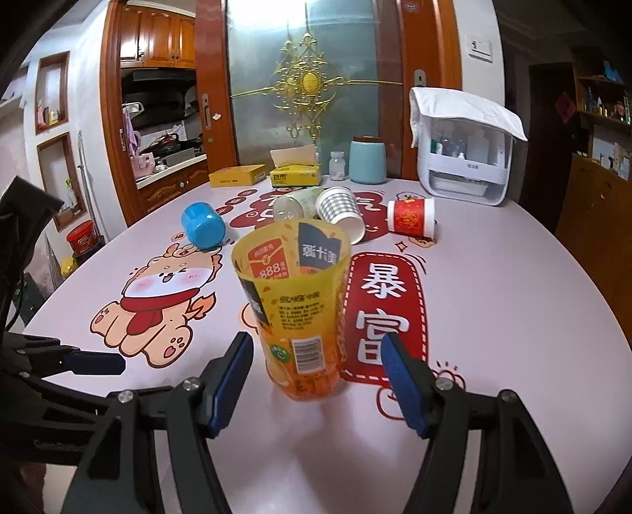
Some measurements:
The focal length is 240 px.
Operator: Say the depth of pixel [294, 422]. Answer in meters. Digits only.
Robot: 0.159
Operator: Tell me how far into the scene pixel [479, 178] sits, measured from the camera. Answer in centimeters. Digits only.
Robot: 47.2
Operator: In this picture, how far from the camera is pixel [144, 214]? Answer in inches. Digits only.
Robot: 47.1
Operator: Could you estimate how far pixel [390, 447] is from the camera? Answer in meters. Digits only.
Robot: 0.136
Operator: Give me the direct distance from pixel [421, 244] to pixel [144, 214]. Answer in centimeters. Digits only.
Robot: 153.2
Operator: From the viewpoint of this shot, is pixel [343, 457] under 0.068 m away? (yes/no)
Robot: No
